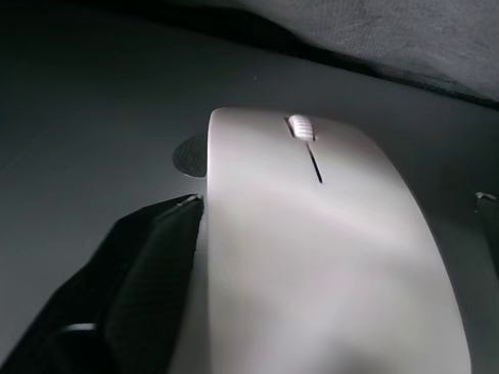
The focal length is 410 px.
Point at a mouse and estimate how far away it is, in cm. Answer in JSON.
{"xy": [334, 317], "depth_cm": 8.0}
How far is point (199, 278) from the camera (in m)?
0.091
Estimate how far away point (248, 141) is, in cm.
11.5
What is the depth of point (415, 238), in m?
0.096
